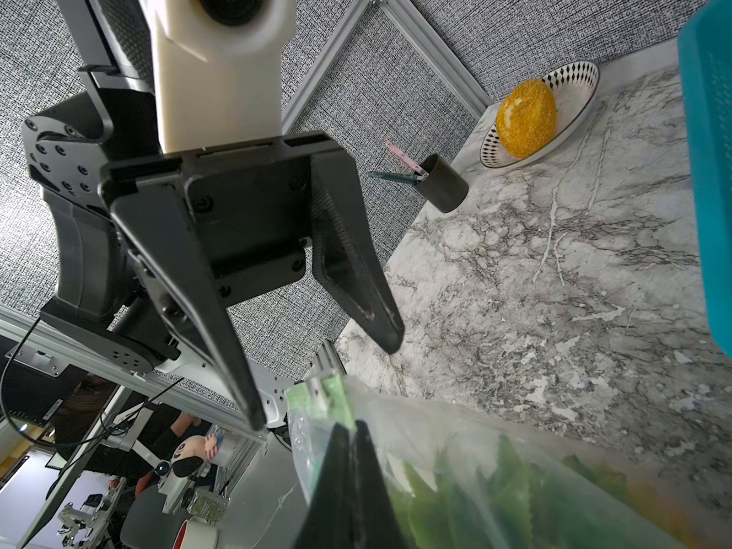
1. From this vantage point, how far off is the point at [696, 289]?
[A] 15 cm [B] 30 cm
[B]
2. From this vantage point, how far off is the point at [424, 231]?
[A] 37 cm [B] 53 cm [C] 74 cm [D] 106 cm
[C]
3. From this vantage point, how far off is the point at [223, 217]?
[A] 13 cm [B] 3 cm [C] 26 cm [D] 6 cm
[A]
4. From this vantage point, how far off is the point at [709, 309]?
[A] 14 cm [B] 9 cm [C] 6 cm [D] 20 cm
[D]
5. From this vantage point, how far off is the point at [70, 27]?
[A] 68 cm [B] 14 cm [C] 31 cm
[B]
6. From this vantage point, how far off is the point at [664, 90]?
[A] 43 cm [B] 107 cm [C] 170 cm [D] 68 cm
[A]
